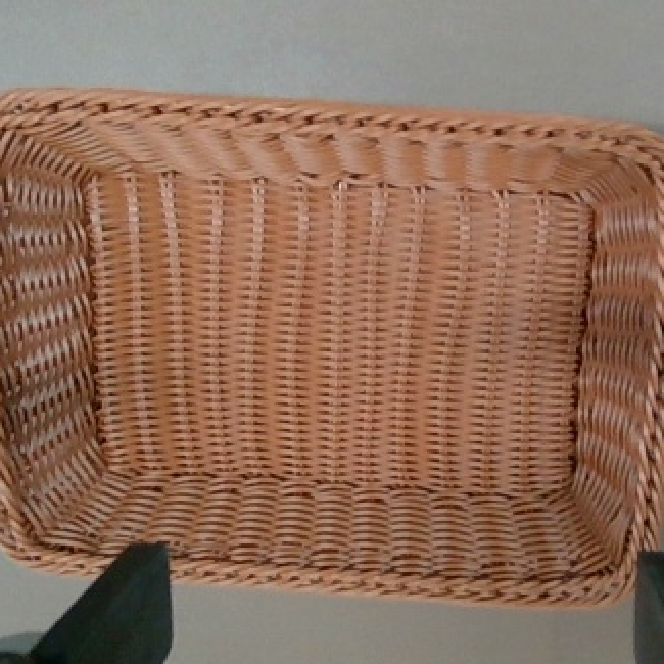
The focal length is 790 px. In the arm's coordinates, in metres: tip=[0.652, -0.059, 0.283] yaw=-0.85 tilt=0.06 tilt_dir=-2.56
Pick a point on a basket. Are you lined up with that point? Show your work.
Basket: pixel (313, 346)
Where the gripper would land: (439, 335)
Offset right in the image ~ -0.070 m
Offset up in the image ~ -0.005 m
Image right, in the arm's axes = (cos(yaw), sin(yaw)) = (cos(-0.85), sin(-0.85)) = (0.660, -0.751)
Image up, in the arm's axes = (-sin(yaw), cos(yaw)) = (0.751, 0.660)
Move = offset right * image right + offset up * image up = -0.070 * (0.660, -0.751) + (-0.005) * (0.751, 0.660) = (-0.050, 0.049) m
Target = tip + move = (0.652, -0.059) + (-0.050, 0.049) = (0.602, -0.010) m
Distance to move = sqrt((-0.050)**2 + 0.049**2) = 0.070 m
Lined up (within 0.02 m)? 0.070 >= 0.02, so no
